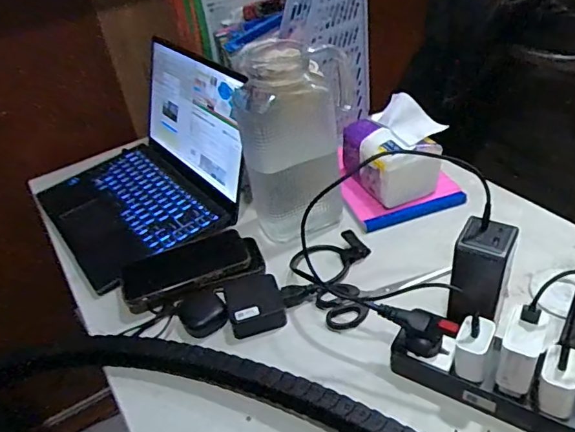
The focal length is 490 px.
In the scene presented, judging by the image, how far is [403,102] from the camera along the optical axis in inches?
29.37

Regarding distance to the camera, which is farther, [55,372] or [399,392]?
[55,372]

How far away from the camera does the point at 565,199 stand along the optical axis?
1.009 m

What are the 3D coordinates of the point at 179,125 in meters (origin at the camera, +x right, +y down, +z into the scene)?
(-0.192, -0.161, 0.878)

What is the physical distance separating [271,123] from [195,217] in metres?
0.234

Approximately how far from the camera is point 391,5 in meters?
1.334

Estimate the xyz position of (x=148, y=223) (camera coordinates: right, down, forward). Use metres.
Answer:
(-0.218, 0.011, 0.775)

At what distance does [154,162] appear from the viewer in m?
0.904

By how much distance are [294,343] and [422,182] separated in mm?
317

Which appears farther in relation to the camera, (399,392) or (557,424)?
(399,392)

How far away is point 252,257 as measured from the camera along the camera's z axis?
0.664 m

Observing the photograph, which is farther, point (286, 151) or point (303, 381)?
point (286, 151)

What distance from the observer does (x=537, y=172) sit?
101.3 cm

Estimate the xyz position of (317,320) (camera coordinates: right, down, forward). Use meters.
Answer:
(0.036, 0.126, 0.591)

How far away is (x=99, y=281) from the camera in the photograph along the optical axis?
69.4 centimetres

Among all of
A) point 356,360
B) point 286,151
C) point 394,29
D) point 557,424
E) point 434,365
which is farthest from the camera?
point 394,29

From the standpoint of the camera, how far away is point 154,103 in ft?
3.107

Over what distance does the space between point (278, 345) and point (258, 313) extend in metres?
0.046

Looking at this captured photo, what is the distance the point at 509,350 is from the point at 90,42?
0.882m

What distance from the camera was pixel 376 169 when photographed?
0.708 metres

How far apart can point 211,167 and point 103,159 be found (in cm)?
29.9

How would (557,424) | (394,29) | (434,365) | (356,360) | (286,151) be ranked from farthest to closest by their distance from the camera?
(394,29)
(286,151)
(356,360)
(434,365)
(557,424)

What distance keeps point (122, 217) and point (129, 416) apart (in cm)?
35.9
